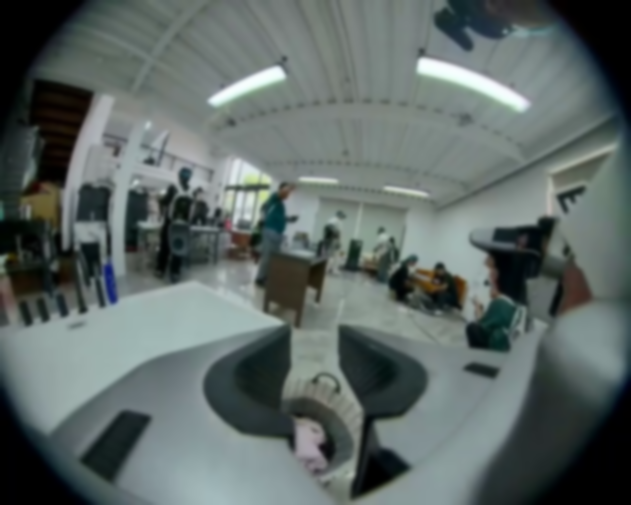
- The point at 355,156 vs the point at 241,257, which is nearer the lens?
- the point at 355,156
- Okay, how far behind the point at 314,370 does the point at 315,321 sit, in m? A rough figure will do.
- around 0.7 m
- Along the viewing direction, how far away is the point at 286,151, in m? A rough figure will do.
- around 3.3 m
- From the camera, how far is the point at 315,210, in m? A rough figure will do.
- around 5.4 m
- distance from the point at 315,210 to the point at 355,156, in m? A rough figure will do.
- around 2.7 m
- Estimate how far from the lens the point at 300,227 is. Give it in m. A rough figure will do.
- around 5.7 m
